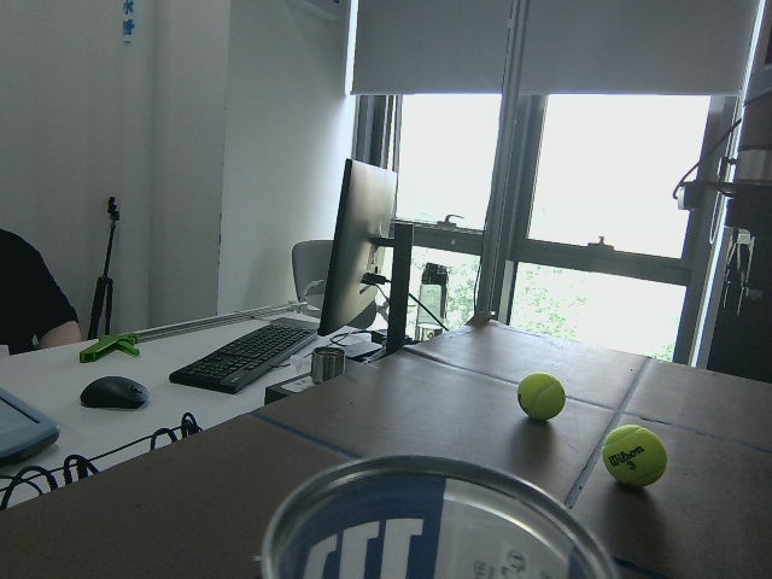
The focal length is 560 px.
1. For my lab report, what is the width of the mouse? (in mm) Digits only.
57
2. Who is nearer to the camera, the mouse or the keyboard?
mouse
